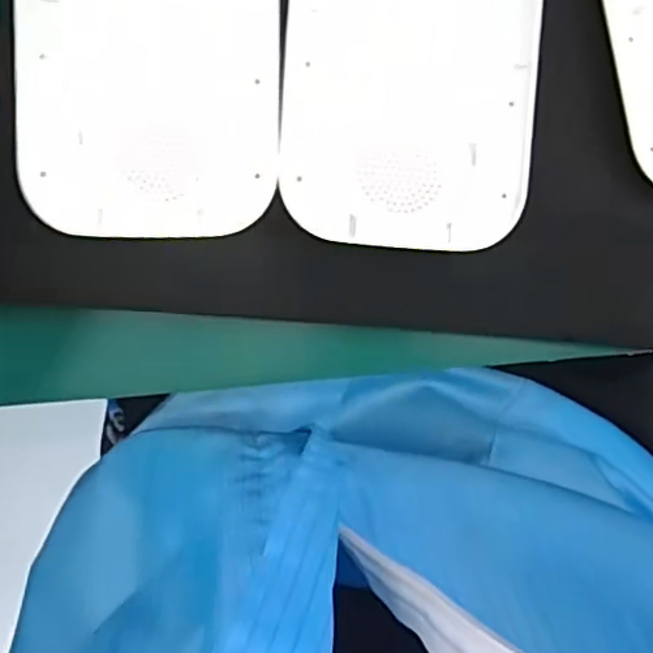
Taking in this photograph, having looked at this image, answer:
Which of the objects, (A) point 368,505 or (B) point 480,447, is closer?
(A) point 368,505

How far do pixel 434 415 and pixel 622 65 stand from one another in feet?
0.659

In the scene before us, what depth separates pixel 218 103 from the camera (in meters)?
0.280

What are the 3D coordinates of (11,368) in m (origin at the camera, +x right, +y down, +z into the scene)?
(-0.161, 0.021, 0.390)

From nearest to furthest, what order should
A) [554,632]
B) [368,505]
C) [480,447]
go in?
[554,632] < [368,505] < [480,447]

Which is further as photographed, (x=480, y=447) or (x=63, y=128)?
(x=480, y=447)

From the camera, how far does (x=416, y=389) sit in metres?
0.409

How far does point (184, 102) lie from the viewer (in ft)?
0.924

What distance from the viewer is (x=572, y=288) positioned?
0.333m

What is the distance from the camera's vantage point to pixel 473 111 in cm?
27.9

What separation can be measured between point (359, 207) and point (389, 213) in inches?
0.47

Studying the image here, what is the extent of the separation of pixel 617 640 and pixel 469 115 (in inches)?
7.56

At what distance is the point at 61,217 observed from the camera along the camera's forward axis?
27.9 centimetres

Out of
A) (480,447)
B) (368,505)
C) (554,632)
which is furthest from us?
(480,447)

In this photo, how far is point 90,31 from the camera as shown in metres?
0.281

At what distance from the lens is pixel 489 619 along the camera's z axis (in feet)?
0.766

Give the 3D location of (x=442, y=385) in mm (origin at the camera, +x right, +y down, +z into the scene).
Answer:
(67, 33, 411)

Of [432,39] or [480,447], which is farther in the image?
[480,447]

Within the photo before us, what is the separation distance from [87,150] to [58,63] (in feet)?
0.114

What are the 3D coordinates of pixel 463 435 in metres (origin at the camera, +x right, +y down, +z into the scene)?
(0.072, 0.057, 0.378)

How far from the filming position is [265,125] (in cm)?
27.7

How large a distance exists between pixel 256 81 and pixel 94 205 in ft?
0.253
